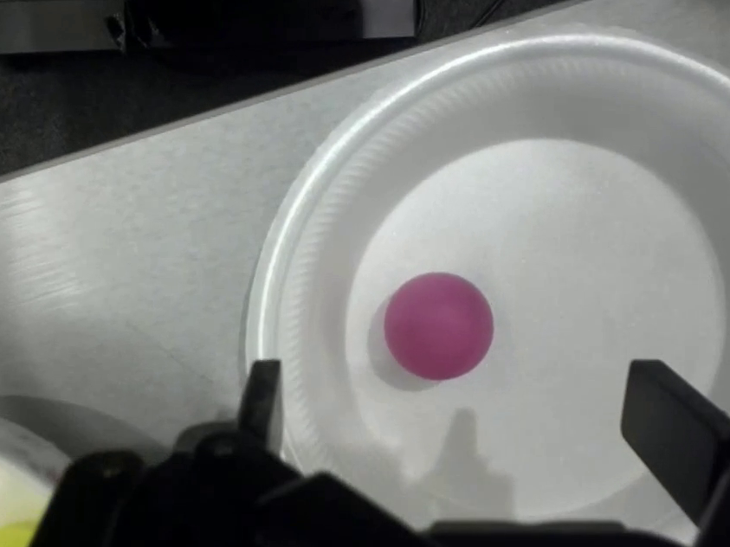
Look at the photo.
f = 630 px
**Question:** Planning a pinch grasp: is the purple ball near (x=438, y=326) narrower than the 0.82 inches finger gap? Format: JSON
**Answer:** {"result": false}

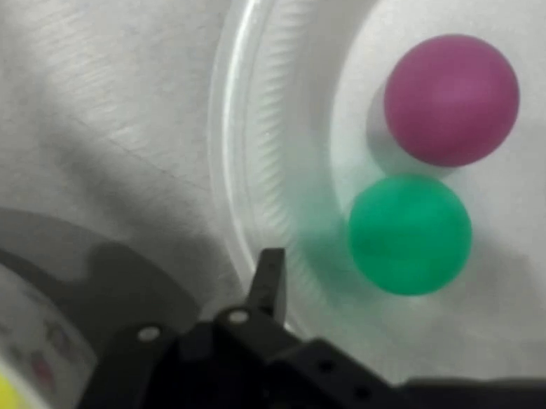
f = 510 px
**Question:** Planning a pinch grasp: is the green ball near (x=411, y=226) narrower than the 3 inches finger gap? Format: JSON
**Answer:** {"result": true}

